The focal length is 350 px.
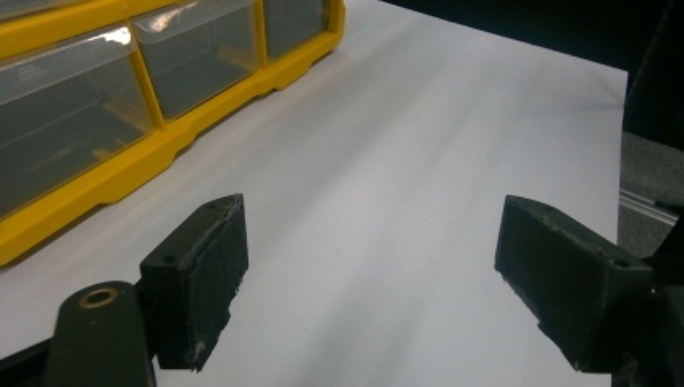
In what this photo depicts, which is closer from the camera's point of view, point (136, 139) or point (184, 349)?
point (184, 349)

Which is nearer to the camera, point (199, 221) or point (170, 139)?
point (199, 221)

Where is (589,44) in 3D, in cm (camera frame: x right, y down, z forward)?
(88.1, -53.4, 123.7)

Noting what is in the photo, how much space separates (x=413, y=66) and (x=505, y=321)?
0.32 metres

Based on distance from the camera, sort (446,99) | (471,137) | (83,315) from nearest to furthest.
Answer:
(83,315)
(471,137)
(446,99)

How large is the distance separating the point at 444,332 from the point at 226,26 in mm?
278

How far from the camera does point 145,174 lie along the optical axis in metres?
0.26

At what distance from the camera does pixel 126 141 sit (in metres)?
0.25

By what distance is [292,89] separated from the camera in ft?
1.22

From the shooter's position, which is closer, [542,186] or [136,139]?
[136,139]

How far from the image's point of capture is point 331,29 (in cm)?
41.5

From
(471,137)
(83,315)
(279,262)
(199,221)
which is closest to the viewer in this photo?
(83,315)

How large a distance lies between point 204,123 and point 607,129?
403 millimetres

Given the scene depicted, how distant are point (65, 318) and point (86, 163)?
215 millimetres

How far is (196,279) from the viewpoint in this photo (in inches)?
2.79

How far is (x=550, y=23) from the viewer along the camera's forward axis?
1.26m

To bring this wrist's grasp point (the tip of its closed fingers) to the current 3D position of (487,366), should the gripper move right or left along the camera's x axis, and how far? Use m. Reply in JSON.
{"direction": "right", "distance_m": 0.072}

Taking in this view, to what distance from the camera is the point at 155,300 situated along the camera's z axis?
69mm

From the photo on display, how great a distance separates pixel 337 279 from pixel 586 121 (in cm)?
33.4

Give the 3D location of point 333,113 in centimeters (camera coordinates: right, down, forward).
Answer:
(-0.9, -8.0, 34.7)

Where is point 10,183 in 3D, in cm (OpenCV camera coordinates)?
(-18.9, -0.6, 19.8)

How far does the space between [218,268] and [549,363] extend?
0.666ft

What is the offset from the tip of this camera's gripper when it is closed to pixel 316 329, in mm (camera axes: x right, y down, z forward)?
(-24, 70, 87)

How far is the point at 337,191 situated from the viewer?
27.6cm

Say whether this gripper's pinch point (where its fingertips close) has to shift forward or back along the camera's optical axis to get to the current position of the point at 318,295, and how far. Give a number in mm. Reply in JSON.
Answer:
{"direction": "forward", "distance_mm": 101}

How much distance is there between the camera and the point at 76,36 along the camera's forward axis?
188 millimetres

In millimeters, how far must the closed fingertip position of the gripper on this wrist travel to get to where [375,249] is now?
133
